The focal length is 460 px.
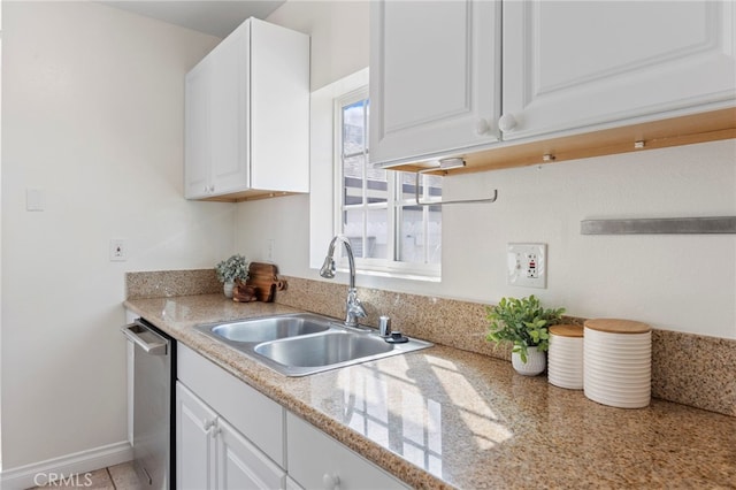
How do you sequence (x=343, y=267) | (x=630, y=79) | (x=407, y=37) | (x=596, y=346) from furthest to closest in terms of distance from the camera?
(x=343, y=267)
(x=407, y=37)
(x=596, y=346)
(x=630, y=79)

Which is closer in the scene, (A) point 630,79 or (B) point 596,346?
(A) point 630,79

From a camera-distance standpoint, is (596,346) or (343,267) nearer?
(596,346)

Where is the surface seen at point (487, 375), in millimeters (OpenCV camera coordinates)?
(304, 333, 1164)

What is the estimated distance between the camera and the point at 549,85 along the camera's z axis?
0.88 metres

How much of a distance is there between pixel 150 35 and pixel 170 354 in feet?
5.97

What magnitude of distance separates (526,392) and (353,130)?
4.93 ft

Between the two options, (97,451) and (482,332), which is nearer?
(482,332)

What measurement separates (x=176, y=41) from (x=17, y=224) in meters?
1.29

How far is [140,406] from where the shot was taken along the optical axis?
2.10 metres

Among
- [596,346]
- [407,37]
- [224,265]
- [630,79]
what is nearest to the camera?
[630,79]

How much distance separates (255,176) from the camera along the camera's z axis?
6.57 feet

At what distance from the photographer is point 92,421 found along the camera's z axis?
2381mm

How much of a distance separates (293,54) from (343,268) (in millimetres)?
1016

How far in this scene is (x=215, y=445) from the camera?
1.43 metres

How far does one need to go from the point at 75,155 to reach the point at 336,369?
1.95 meters

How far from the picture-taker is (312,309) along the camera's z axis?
82.9 inches

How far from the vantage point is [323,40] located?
2061 millimetres

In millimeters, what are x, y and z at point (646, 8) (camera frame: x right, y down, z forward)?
(455, -386, 745)

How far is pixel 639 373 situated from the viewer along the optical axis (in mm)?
942

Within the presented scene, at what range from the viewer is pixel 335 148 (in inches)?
87.5

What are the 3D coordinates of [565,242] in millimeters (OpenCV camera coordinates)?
(509, -7, 1179)

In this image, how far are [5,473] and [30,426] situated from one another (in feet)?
0.71
